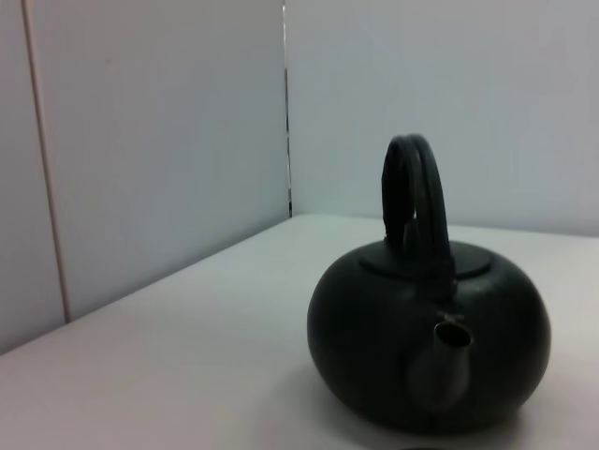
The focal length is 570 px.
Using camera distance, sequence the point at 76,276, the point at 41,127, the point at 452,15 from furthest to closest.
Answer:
the point at 452,15, the point at 76,276, the point at 41,127

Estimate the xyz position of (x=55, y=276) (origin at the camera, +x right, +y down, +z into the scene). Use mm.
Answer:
(-190, 39, 460)

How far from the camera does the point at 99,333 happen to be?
1.482 ft

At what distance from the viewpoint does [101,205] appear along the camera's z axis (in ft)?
1.627

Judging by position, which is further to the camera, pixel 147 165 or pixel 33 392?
pixel 147 165

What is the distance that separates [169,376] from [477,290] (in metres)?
0.209

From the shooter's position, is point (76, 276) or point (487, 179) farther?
point (487, 179)

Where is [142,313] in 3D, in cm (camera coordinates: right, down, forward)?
(-12.8, 7.3, 48.7)

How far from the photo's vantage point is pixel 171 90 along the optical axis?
56.4 centimetres

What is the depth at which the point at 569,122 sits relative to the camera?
651mm

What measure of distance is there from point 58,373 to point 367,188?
1.600 feet

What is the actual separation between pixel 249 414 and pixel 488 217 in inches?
19.13

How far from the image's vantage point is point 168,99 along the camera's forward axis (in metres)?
0.560

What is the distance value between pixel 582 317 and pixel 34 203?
0.429m

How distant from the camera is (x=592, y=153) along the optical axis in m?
0.650

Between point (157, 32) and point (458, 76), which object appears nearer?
point (157, 32)

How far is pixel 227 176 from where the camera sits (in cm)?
66.7

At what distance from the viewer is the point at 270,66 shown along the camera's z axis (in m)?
0.730

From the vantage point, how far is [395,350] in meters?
0.276

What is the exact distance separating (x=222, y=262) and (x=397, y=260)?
33.2 cm

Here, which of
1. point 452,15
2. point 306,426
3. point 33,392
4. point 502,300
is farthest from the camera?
point 452,15

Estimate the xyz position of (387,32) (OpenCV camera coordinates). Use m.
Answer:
(0.116, -0.240, 0.707)

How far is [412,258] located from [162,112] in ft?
1.106
